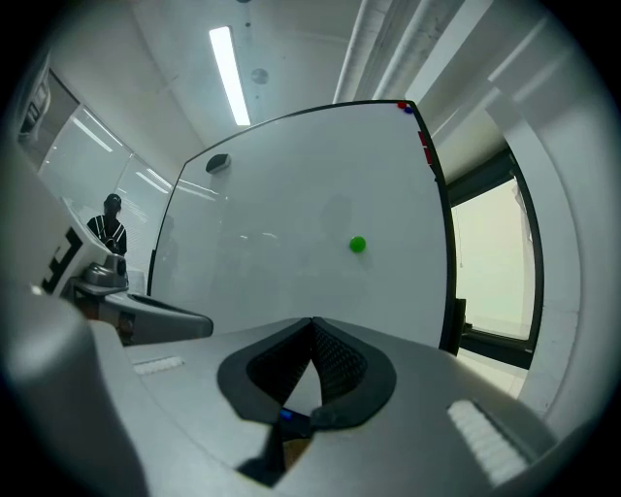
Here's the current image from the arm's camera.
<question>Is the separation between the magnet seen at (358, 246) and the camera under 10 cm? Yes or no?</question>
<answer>No</answer>
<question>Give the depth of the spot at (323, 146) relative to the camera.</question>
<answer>35.8 cm</answer>
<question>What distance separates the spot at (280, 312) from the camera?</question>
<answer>29.6 cm</answer>
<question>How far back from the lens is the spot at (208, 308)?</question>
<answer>36.8 cm</answer>
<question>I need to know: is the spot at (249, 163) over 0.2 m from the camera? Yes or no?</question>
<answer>Yes</answer>
